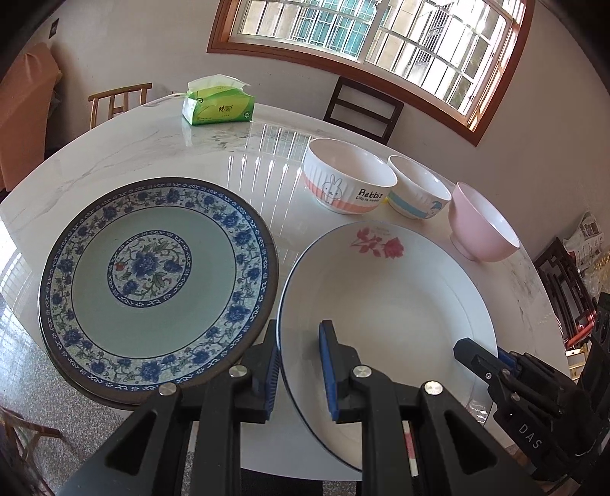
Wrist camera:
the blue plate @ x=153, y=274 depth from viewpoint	149 mm
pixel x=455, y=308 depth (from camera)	162 mm
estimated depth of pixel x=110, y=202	160 mm
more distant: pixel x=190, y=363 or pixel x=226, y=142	pixel x=226, y=142
